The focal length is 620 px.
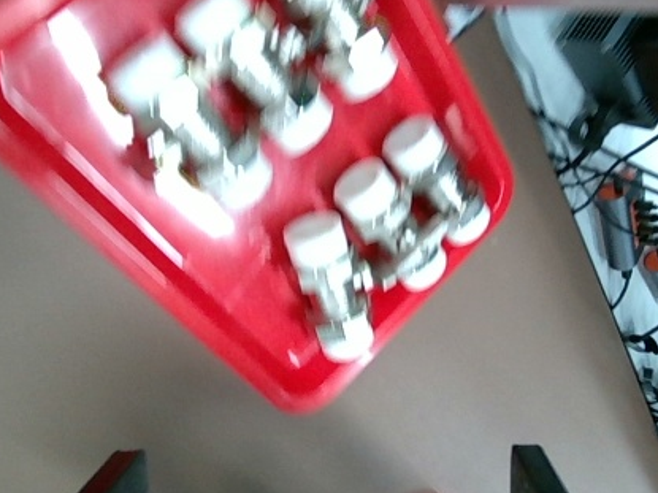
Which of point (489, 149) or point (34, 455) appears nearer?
point (34, 455)

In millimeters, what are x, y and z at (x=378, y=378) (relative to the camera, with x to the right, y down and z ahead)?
(43, 114, 537)

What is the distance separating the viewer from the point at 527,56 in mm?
512

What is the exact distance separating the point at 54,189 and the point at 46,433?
0.169 m

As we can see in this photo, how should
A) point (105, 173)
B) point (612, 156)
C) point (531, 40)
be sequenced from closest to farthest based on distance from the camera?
1. point (105, 173)
2. point (531, 40)
3. point (612, 156)

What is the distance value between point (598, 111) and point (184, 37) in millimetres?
405

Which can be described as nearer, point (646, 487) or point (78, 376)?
point (78, 376)

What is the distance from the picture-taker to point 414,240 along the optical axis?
44.8 cm

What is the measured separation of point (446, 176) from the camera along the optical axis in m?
0.450

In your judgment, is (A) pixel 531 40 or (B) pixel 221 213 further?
(A) pixel 531 40

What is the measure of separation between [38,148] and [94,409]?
180 mm

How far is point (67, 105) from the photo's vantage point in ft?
1.146

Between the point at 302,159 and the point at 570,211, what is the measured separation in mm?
307

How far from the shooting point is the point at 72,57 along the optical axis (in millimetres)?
342

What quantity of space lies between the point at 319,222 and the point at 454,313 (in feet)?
0.635

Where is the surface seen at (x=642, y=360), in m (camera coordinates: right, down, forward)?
(0.398, 0.145, 0.754)

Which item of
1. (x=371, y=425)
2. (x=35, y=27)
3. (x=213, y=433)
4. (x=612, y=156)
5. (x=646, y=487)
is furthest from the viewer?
(x=646, y=487)

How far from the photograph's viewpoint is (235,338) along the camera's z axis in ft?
1.419

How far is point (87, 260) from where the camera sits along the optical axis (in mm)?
387

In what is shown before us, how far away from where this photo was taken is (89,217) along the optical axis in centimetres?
35.4

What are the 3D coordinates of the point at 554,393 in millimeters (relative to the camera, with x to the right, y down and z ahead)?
(253, 166, 679)

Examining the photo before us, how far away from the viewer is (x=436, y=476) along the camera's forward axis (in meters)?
0.621

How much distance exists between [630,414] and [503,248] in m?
0.386
